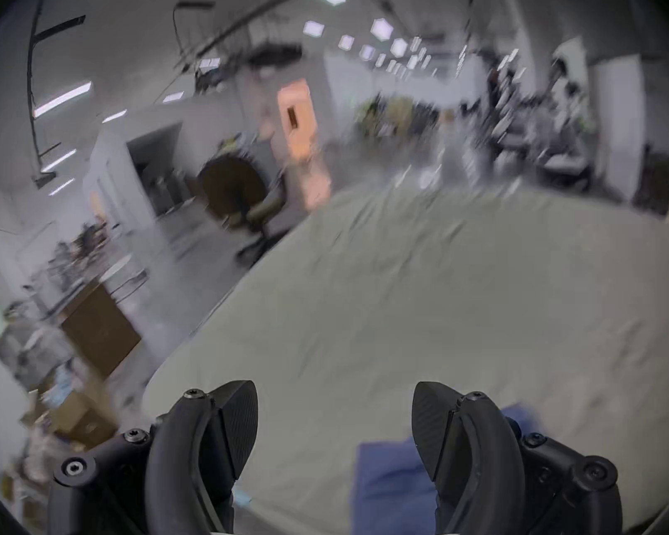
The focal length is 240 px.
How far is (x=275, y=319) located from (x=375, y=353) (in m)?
0.229

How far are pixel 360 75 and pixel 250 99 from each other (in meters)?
3.428

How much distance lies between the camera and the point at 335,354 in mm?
383

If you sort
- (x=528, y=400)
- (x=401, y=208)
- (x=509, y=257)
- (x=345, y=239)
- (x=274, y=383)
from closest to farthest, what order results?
(x=528, y=400)
(x=274, y=383)
(x=509, y=257)
(x=345, y=239)
(x=401, y=208)

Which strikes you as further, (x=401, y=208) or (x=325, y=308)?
(x=401, y=208)

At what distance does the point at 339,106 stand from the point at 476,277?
7.182 metres

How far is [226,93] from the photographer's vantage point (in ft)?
18.775

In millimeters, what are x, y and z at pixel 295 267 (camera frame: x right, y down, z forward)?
(-107, -1, 640)

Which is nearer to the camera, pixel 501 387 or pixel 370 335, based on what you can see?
pixel 501 387

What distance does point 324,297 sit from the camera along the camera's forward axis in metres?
0.511

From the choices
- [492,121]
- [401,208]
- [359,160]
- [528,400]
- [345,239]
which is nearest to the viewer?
[528,400]

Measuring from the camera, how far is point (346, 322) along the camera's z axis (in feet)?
1.437

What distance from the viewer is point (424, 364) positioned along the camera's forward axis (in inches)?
12.97

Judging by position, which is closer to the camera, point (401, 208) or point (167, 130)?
point (401, 208)

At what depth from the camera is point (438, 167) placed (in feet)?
10.040

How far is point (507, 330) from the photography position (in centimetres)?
32.7

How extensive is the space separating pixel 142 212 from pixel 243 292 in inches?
252.51

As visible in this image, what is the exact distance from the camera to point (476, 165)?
113.33 inches

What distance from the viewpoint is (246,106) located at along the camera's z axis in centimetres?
606.1

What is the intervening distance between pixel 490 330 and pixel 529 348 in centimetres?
7.8

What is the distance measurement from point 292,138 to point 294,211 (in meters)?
5.431

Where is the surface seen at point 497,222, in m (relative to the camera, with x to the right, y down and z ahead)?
(0.488, -0.140, 0.597)

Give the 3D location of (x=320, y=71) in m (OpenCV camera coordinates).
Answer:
(-0.401, -5.685, 5.331)
